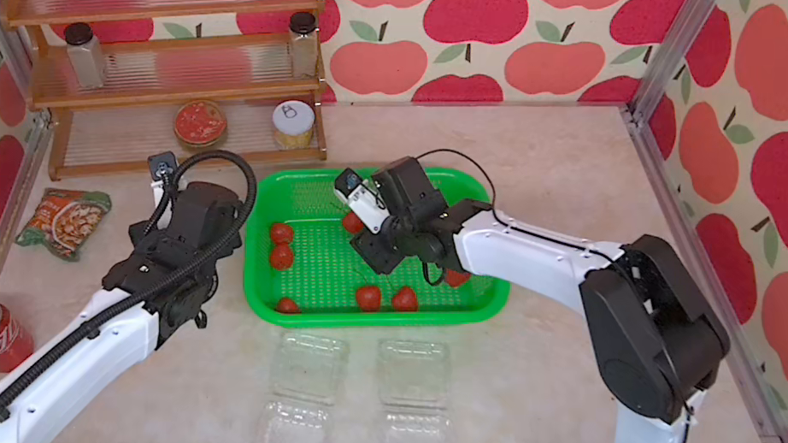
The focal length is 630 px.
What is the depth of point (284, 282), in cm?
98.9
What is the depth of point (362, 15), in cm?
112.4
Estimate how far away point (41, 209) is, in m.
1.05
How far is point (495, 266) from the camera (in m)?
0.65
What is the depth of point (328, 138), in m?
1.17
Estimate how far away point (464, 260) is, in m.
0.69
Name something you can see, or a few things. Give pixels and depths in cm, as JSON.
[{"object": "red round tin", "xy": [198, 126], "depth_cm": 114.0}, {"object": "yellow pull-tab can", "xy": [294, 121], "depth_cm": 112.5}, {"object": "soup seasoning packet", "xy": [65, 221], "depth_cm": 104.2}, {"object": "wooden three-tier shelf", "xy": [175, 67], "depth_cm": 118.4}]
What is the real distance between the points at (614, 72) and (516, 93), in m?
0.18
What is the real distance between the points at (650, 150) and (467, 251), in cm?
75.2
